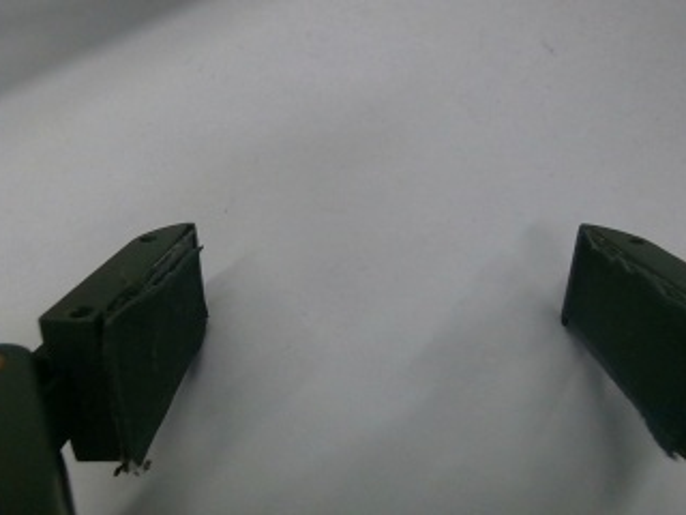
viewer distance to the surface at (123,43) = 6 in
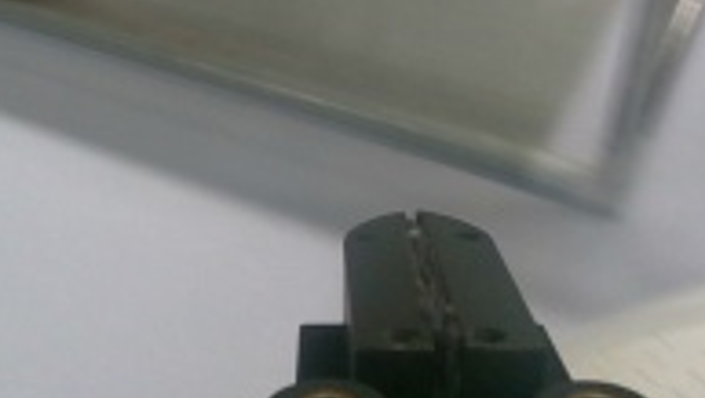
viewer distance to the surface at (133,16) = 14 in
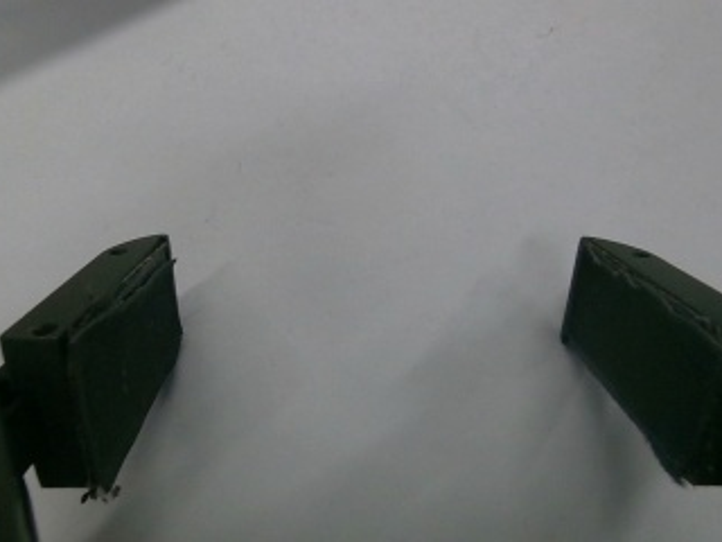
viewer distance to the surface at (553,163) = 5 in
